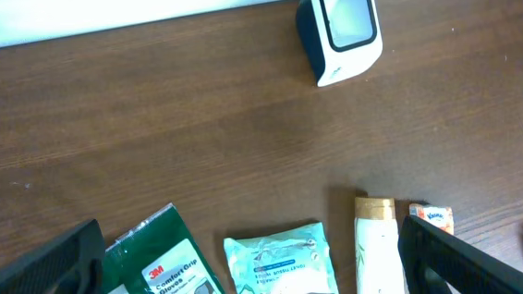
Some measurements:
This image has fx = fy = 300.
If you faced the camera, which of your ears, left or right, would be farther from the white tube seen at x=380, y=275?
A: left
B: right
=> B
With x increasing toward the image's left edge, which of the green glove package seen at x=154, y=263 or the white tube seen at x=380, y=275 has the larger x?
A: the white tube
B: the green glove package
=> B
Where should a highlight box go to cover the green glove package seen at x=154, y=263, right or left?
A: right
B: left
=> B
